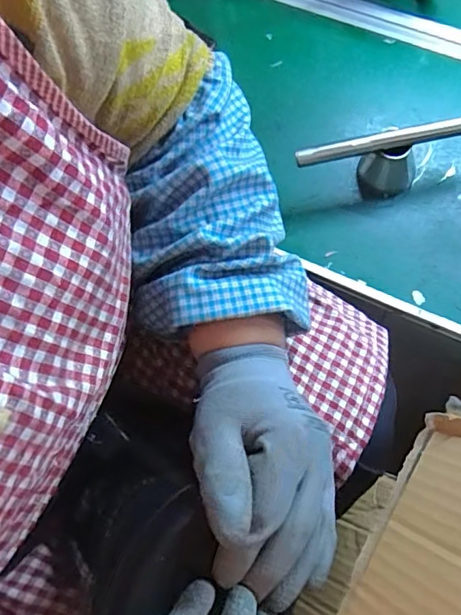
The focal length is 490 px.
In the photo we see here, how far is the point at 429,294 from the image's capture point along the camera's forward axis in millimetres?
479

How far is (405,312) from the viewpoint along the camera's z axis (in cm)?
47.8

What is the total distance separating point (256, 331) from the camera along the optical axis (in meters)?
0.320

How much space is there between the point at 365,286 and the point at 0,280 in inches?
14.08

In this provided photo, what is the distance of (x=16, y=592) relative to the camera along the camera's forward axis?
347 mm

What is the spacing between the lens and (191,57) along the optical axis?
308mm

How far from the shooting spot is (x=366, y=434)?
1.170 ft

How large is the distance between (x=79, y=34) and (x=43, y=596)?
1.088 ft

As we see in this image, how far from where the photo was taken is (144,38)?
274 millimetres

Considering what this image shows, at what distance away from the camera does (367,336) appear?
40.8cm

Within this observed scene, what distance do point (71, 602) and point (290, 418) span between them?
0.195 meters

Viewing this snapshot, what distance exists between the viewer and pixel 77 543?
0.357 meters

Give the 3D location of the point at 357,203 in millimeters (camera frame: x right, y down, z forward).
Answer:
(146, -119, 523)

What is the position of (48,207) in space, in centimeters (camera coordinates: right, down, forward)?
(-7.8, -4.8, 23.2)

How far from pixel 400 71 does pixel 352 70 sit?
5.8cm

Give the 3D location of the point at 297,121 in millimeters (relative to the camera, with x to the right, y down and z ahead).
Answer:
(87, -229, 570)
